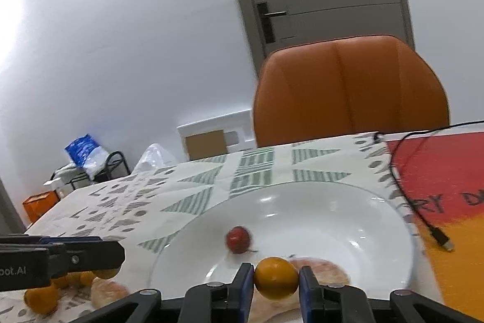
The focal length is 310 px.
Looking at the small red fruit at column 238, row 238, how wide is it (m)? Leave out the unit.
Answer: 0.024
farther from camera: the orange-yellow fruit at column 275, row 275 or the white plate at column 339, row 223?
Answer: white plate
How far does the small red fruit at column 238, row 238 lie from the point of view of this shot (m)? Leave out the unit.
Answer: 0.282
